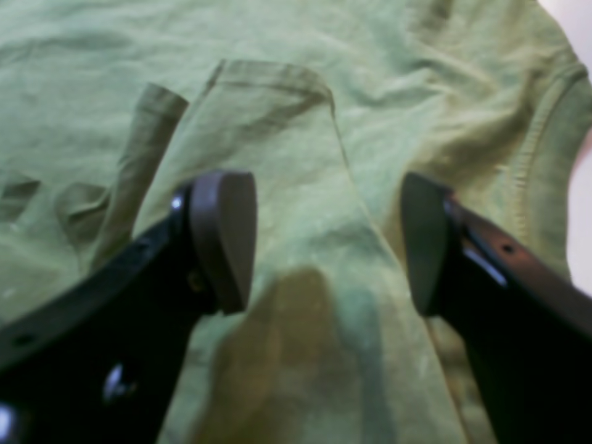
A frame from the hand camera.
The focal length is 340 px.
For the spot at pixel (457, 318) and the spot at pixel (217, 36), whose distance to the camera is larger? the spot at pixel (217, 36)
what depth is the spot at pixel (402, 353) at 13.6 centimeters
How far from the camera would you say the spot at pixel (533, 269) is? 6.4 centimeters
